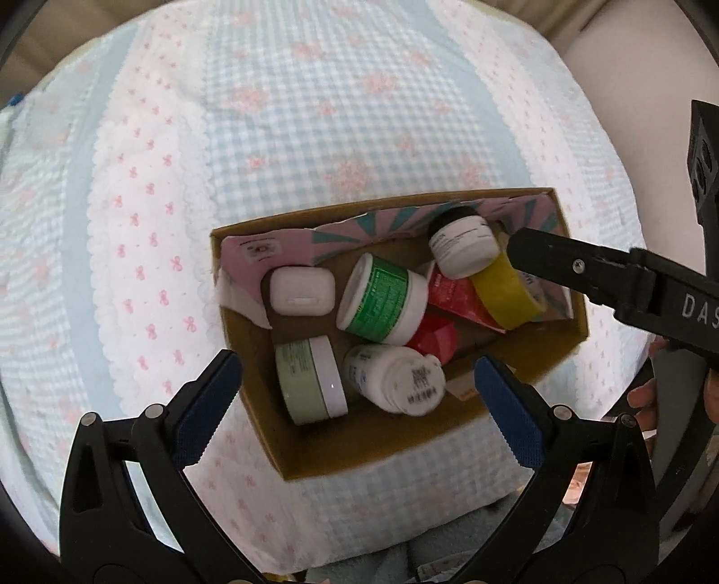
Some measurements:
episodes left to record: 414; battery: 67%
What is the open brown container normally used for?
Holding or storing things
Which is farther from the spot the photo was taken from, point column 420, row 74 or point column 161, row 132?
point column 420, row 74
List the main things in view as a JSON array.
["cardboard box", "white rounded case", "white jar with green label", "pale green jar with white lid", "white bottle", "white container with black end", "yellow roll", "red items", "patterned fabric", "black gripper"]
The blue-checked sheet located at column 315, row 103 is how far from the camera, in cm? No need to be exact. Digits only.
29
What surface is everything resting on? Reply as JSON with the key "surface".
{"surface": "patterned fabric bedspread"}
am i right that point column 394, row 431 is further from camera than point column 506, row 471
no
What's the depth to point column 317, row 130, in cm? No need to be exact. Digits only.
29
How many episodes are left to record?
There are 414 episodes left to record.
